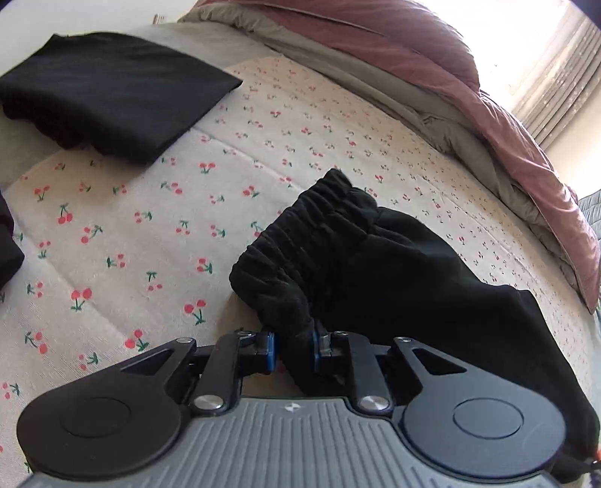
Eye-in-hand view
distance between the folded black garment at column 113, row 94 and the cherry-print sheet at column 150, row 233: 158 millimeters
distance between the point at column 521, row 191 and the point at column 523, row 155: 102 millimeters
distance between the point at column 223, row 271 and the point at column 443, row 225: 317 millimeters
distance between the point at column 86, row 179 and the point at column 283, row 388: 215 millimeters
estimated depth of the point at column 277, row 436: 50 millimeters
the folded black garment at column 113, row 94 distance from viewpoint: 194 millimeters
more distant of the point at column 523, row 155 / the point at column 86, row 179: the point at column 523, row 155
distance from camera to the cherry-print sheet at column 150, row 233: 179 millimeters
